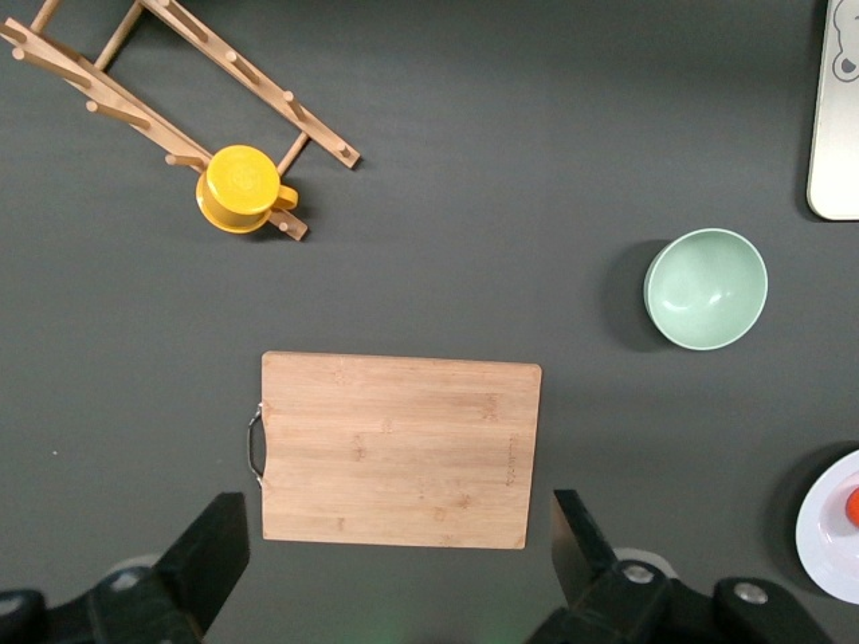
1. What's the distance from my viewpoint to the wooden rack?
48.0cm
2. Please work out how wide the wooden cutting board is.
32.5cm
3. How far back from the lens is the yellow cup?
48.7cm
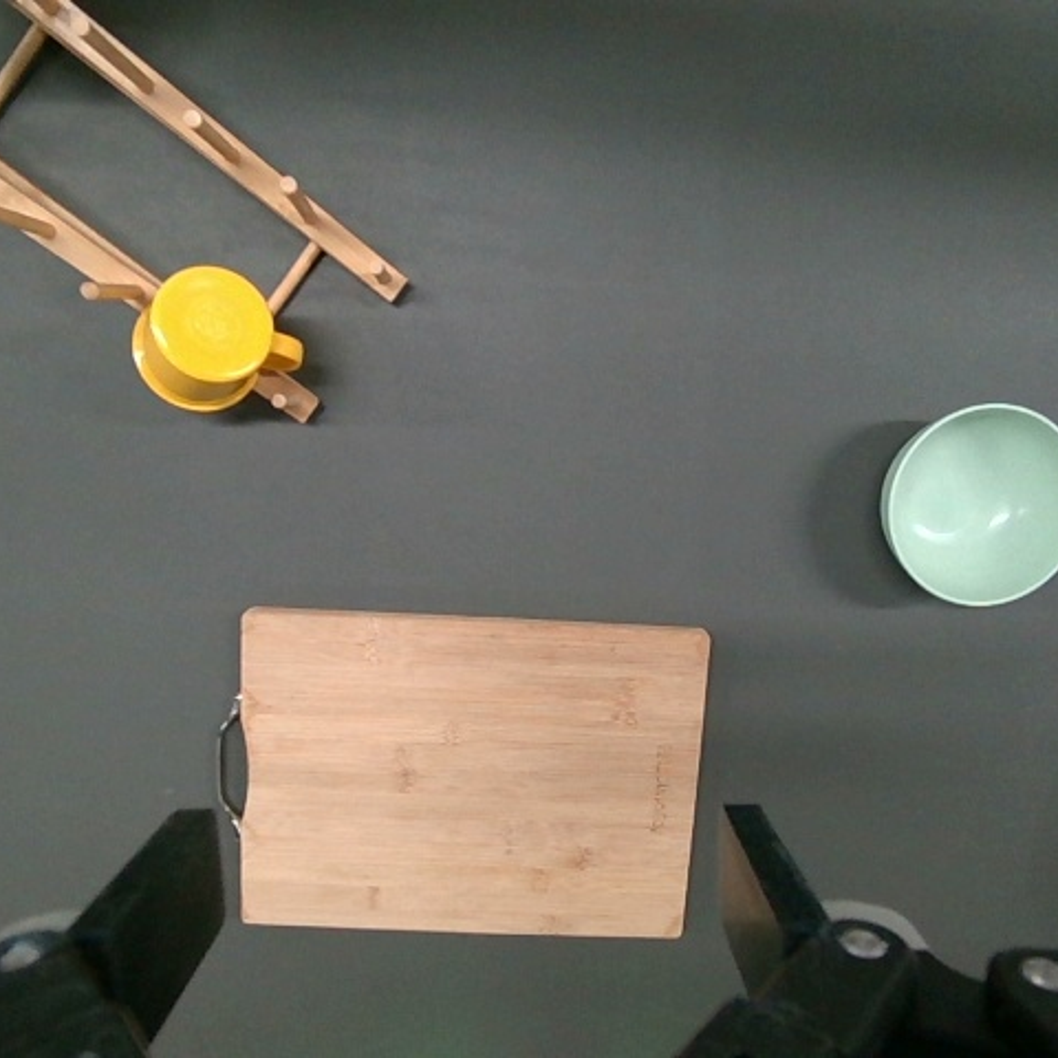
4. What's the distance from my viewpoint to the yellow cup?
47.6cm
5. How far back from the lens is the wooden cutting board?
61.9cm
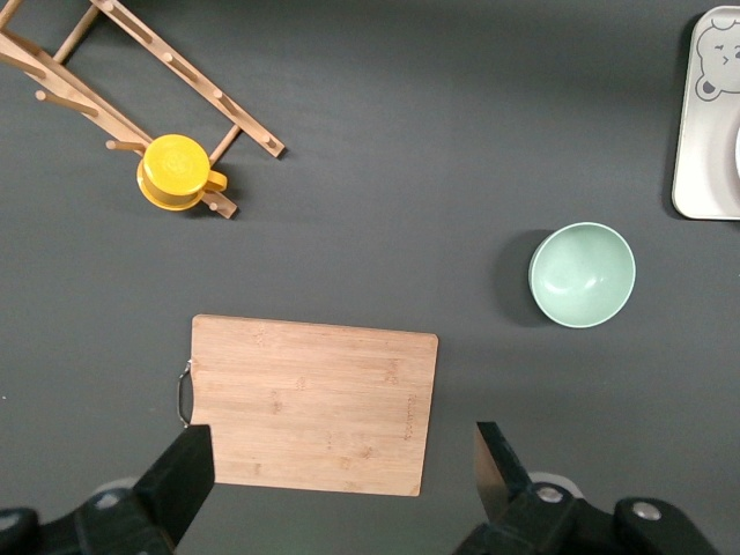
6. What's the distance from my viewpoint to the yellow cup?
47.9cm
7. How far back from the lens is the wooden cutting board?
61.9cm
